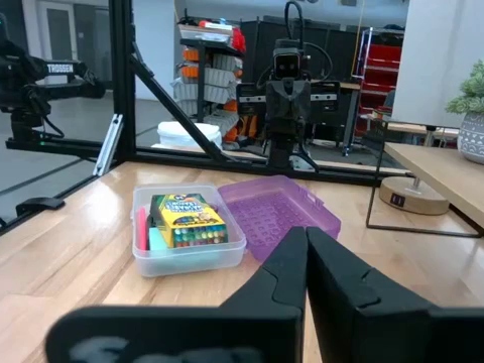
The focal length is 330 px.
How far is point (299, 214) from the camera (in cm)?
52.3
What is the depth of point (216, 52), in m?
2.620
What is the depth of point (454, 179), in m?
0.346
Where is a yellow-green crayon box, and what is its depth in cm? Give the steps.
Location: (191, 225)
Edge pixels: (154, 222), (219, 216)
Apparent span = √((219 − 154)² + (222 − 216)²) = 65 px
Real span ≈ 8.6 cm
Distance = focal length × real span ÷ apparent span = 330 × 8.6 ÷ 65 = 43.7 cm
